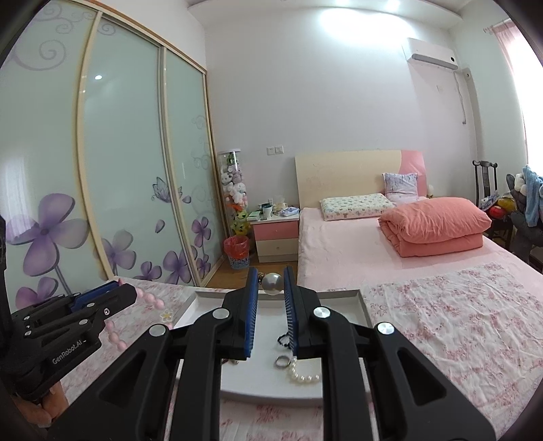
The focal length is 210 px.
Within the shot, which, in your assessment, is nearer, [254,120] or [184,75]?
[184,75]

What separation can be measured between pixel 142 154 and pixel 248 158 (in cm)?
123.5

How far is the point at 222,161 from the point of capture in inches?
83.83

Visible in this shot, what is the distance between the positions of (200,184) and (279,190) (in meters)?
0.844

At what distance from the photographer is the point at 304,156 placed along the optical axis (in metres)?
2.067

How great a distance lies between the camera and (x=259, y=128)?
6.903 ft

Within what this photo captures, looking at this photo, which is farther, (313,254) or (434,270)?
(313,254)

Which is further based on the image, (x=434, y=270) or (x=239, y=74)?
(x=239, y=74)

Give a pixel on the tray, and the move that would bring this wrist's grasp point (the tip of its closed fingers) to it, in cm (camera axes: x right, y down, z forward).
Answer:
[360,300], offset (15.4, 10.4, 19.4)

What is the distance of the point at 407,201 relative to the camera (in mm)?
1688

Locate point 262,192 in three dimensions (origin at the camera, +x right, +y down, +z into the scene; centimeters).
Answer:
(-9.1, -30.6, 229.0)

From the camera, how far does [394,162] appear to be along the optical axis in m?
1.902

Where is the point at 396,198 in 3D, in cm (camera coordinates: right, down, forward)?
(122.1, -21.6, 177.6)

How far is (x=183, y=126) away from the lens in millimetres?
1618

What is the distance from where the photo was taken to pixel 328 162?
2.036 meters

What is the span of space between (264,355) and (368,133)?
89.24 inches

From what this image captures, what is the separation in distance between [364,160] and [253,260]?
1.574 meters

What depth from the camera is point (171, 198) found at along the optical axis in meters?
1.499
